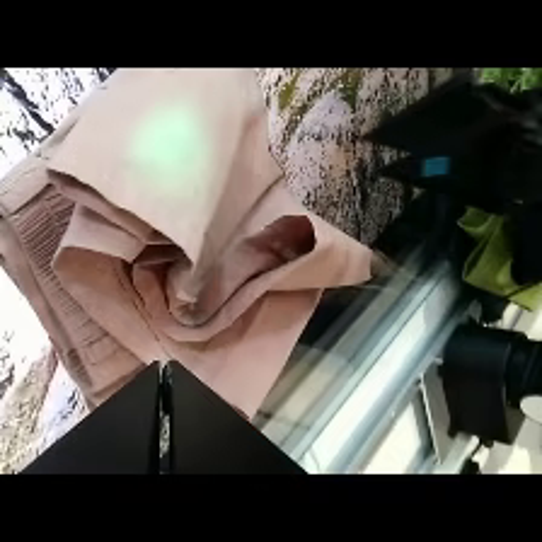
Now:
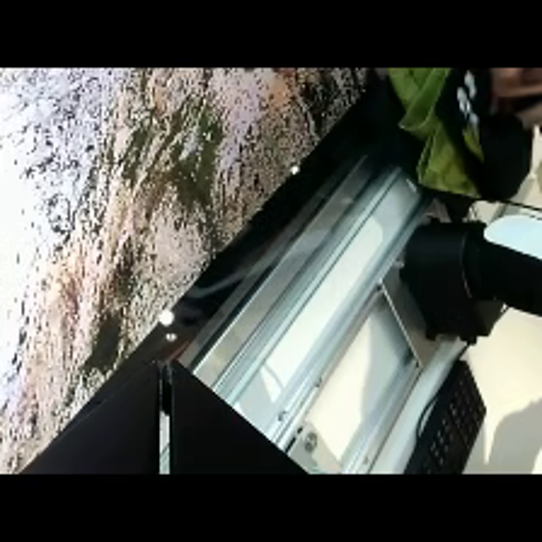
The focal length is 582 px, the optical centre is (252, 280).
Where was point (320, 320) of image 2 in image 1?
[363, 409]
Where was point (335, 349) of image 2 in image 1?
[370, 440]
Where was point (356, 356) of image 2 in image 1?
[386, 448]
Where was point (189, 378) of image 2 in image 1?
on the gripper
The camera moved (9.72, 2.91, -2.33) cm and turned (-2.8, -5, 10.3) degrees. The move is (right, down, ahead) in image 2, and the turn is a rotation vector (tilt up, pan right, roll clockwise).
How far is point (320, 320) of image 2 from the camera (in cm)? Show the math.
Match in image 1: (363, 409)
Lens distortion: small
Corrected for the turn = (363, 409) rotated by (2.8, 5, -10.3) degrees = (434, 355)
Disparity in x = 434 − 320 = 114 px
Pixels from centre = 434 − 252 = 182 px
Depth = (focal length × move right − pixels from centre × move ahead) / disparity = (582 × 9.72 − 182 × (-2.33)) / 114 = (5657.04 − (-424.06)) / 114 = 6081.1 / 114 = 53.3 cm
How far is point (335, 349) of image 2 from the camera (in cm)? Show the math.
Match in image 1: (370, 440)
Lens distortion: small
Corrected for the turn = (370, 440) rotated by (2.8, 5, -10.3) degrees = (447, 385)
Disparity in x = 447 − 335 = 112 px
Pixels from centre = 447 − 252 = 195 px
Depth = (focal length × move right − pixels from centre × move ahead) / disparity = (582 × 9.72 − 195 × (-2.33)) / 112 = (5657.04 − (-454.35)) / 112 = 6111.39 / 112 = 54.6 cm
